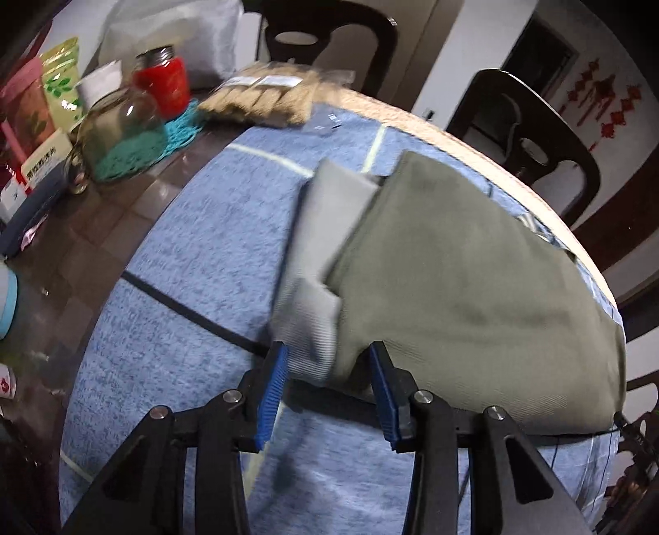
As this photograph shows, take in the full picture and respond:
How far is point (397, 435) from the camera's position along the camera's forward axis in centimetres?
6.4

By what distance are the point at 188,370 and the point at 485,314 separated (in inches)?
7.67

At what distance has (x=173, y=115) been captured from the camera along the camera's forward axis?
0.23m

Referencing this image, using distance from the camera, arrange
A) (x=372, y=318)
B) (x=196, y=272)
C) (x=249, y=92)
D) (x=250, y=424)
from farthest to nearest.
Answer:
(x=249, y=92), (x=196, y=272), (x=372, y=318), (x=250, y=424)

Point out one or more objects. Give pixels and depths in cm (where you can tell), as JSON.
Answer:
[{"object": "blue cloth", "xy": [198, 288], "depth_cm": 15.2}, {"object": "folded garment", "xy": [474, 288], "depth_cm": 15.3}, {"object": "round tabletop", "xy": [107, 214]}, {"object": "glass jar", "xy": [124, 136]}, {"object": "red jar", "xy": [165, 87]}, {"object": "paler grey sleeve", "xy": [325, 222], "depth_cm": 16.7}]

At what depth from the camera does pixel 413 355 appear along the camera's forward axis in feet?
0.41

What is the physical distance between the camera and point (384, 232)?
6.47 inches

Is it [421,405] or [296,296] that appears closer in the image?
[421,405]

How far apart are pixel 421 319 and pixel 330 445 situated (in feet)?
0.31

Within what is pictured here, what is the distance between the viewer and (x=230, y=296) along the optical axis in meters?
0.16

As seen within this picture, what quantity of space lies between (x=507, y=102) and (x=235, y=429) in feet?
12.94

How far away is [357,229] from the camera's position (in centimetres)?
16.5

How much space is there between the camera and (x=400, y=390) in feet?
0.27

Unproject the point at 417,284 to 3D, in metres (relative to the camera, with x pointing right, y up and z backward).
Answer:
(0.056, -0.003, -0.149)

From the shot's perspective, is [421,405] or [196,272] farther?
[196,272]

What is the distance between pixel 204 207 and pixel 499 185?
1.224 ft

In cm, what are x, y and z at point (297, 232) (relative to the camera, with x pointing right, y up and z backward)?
(-1.9, 3.3, -16.8)

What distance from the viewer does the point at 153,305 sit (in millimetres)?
139
